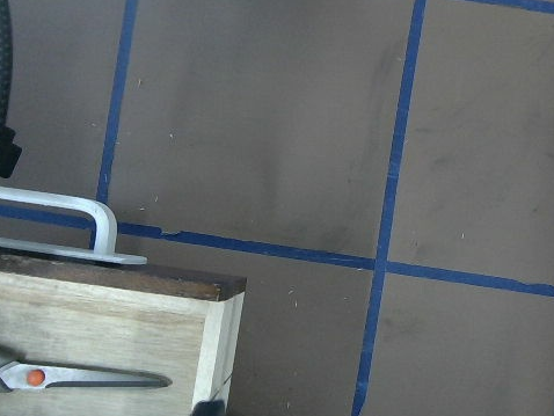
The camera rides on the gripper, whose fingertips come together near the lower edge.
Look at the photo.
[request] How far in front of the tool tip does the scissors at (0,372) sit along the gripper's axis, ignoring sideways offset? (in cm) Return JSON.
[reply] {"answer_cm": 16.4}
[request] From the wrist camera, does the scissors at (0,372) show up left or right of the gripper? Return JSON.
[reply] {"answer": "left"}
